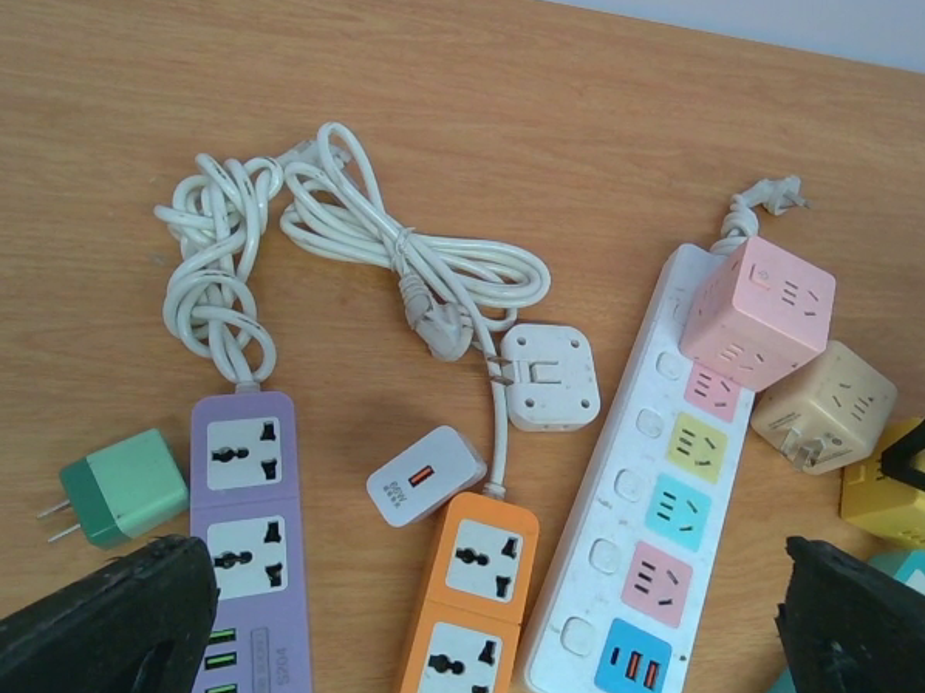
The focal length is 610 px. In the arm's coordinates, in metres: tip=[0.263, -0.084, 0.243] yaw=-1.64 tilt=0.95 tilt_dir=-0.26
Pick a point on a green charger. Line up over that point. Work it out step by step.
Green charger: at (126, 488)
Going straight down, the gripper lands at: (372, 634)
Error right in the picture ~ -0.121 m
Error up in the picture ~ 0.058 m
Picture right, in the arm's axes = (cos(yaw), sin(yaw)) = (cos(-1.64), sin(-1.64)) = (-0.069, -0.998)
Picture up, in the arm's axes = (-sin(yaw), cos(yaw)) = (0.998, -0.069)
Move = error right * picture right + error up * picture up = -0.121 * (-0.069, -0.998) + 0.058 * (0.998, -0.069) = (0.066, 0.117) m
Target = tip + move = (0.263, -0.084) + (0.066, 0.117) = (0.329, 0.033) m
Distance to move = sqrt(0.066**2 + 0.117**2) = 0.134 m
Lined up already (within 0.02 m)? 0.134 >= 0.02, so no
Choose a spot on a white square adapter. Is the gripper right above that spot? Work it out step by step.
White square adapter: at (441, 464)
Going straight down, the gripper lands at: (372, 634)
Error right in the picture ~ 0.020 m
Error up in the picture ~ 0.072 m
Picture right, in the arm's axes = (cos(yaw), sin(yaw)) = (cos(-1.64), sin(-1.64)) = (-0.069, -0.998)
Picture up, in the arm's axes = (-sin(yaw), cos(yaw)) = (0.998, -0.069)
Move = error right * picture right + error up * picture up = 0.020 * (-0.069, -0.998) + 0.072 * (0.998, -0.069) = (0.070, -0.025) m
Target = tip + move = (0.263, -0.084) + (0.070, -0.025) = (0.333, -0.109) m
Distance to move = sqrt(0.070**2 + (-0.025)**2) = 0.074 m
Lined up (within 0.02 m)? 0.074 >= 0.02, so no
